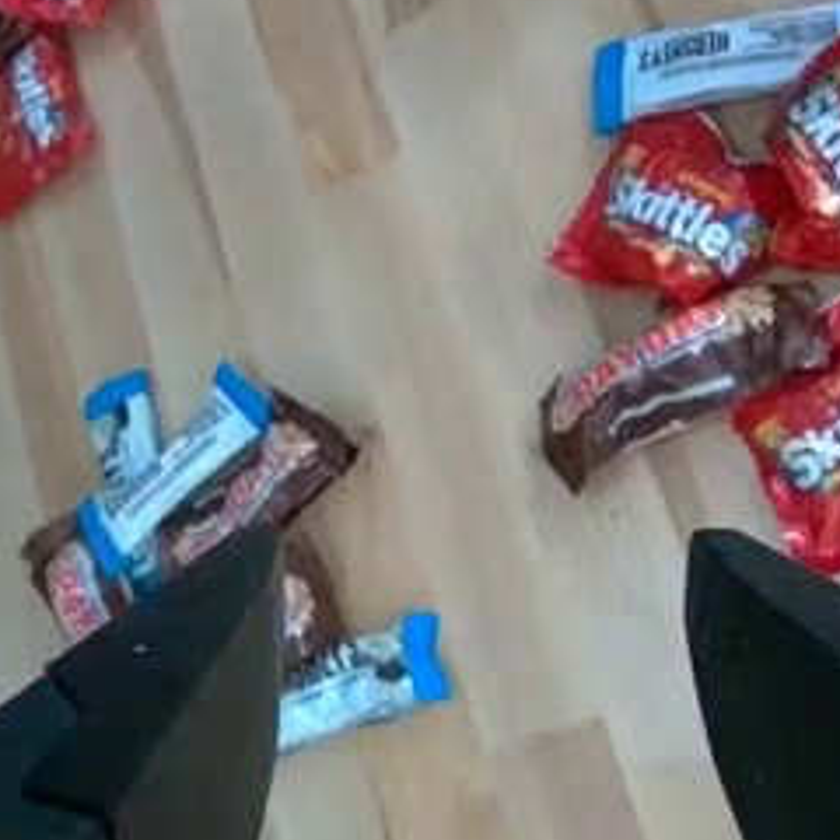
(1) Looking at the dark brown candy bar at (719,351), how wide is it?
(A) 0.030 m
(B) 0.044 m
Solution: (A) 0.030 m
